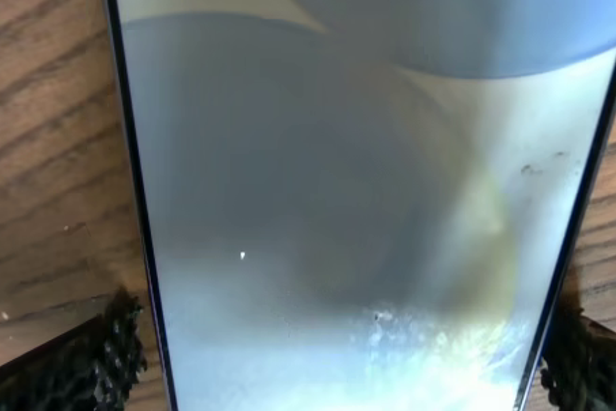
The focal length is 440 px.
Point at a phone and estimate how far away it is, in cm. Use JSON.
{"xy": [371, 74], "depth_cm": 6.7}
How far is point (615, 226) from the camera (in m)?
0.08
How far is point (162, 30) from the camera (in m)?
0.07
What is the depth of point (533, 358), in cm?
9.0
